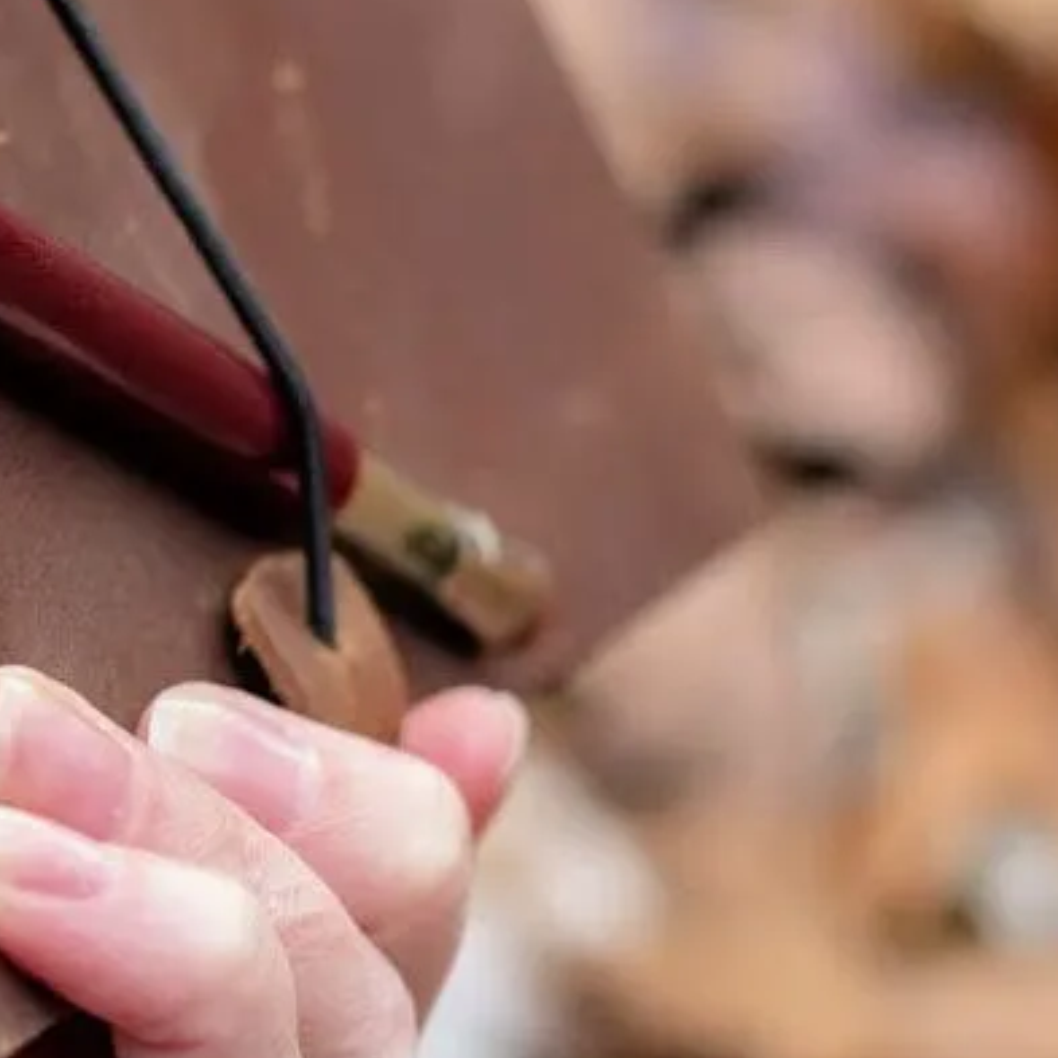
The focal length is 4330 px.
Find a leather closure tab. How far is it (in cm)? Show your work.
Location: (316, 666)
Endpoints: (249, 566), (397, 728)
Size in the image = sqrt((397 - 249)^2 + (728 - 566)^2) = 219 px
Physical size: about 1.8 cm
Depth = focal length * physical size / size in the image = 4330 * 1.8 / 219 = 35.6 cm
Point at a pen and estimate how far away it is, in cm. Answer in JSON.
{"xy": [154, 367], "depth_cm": 34.0}
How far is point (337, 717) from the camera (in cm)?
36.0
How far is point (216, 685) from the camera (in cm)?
35.0
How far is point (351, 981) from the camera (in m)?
0.356
